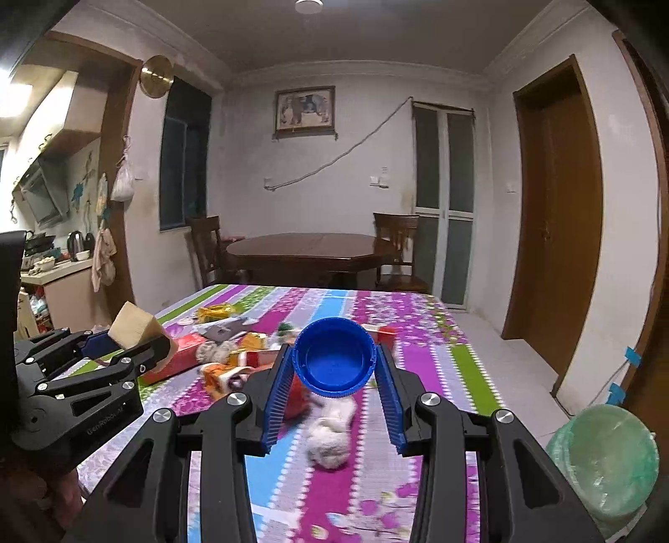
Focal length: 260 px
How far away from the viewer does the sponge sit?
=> ~11.8 cm
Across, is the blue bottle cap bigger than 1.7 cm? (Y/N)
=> Y
